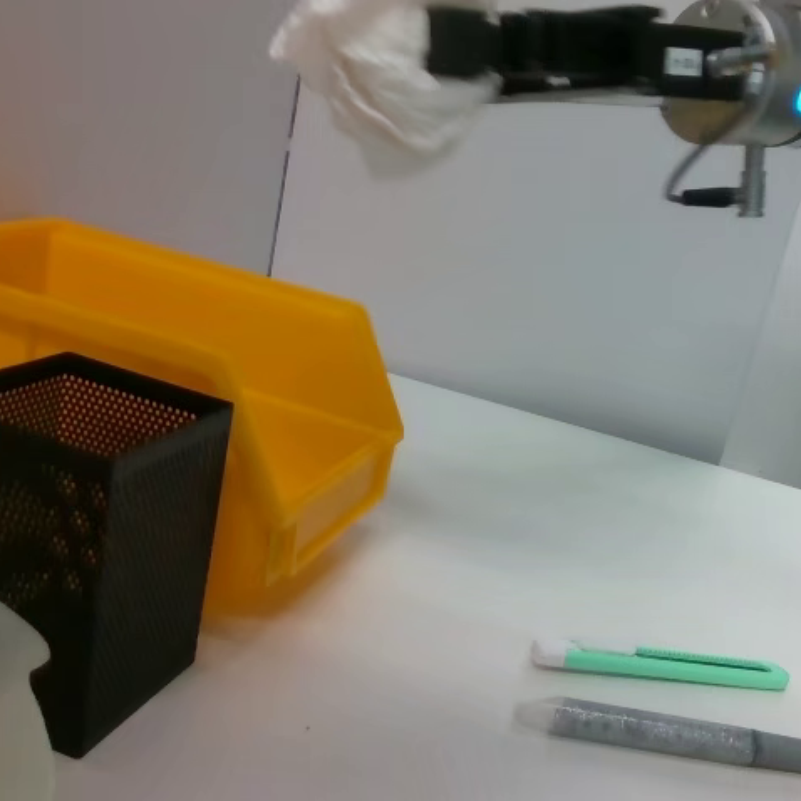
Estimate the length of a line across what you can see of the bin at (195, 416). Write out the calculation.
Actual size ≈ 13.4 cm
Opposite edges: (103, 364), (103, 738)
Size in pixels = 738 − 364 = 374 px
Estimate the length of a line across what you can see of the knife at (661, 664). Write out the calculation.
Actual size ≈ 12.7 cm
Opposite edges: (531, 651), (788, 677)
Size in pixels = √((788 − 531)² + (677 − 651)²) = 258 px
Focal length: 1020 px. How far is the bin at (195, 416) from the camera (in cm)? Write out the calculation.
Distance from the camera = focal length × actual size / size in pixels = 1020 × 13.4 / 374 = 36.5 cm
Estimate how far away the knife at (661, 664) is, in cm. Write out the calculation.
Distance from the camera = focal length × actual size / size in pixels = 1020 × 12.7 / 258 = 50.2 cm
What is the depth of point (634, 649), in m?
0.475
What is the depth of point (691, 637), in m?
0.521
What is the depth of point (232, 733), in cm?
37.2
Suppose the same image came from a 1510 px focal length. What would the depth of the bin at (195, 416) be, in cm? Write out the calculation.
Distance from the camera = focal length × actual size / size in pixels = 1510 × 13.4 / 374 = 54.1 cm
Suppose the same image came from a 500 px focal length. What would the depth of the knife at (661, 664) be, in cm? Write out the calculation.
Distance from the camera = focal length × actual size / size in pixels = 500 × 12.7 / 258 = 24.6 cm
